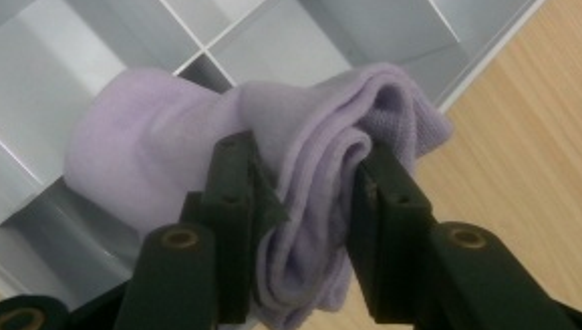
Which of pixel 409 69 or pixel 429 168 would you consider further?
pixel 429 168

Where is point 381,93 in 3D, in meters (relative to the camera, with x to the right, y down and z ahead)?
(0.020, -0.016, 0.099)

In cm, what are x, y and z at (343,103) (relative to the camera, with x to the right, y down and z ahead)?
(1.1, -1.3, 9.3)

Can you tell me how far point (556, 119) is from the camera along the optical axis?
0.264m

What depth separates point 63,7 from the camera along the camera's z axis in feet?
0.534

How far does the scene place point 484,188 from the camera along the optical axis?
246 mm

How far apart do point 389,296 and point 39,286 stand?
8.6 cm

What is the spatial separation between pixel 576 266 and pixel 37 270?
0.282 metres

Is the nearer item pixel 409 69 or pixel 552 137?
pixel 409 69

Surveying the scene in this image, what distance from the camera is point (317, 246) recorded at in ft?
0.311

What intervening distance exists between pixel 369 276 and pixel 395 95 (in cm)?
4.0

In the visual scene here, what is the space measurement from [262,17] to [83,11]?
77mm

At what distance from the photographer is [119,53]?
17.1 centimetres

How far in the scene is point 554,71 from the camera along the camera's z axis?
0.264 metres

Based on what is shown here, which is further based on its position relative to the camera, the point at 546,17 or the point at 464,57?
the point at 546,17

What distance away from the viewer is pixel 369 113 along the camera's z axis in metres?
0.101

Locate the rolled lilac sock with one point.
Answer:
(272, 159)

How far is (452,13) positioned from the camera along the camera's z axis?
21.7 cm
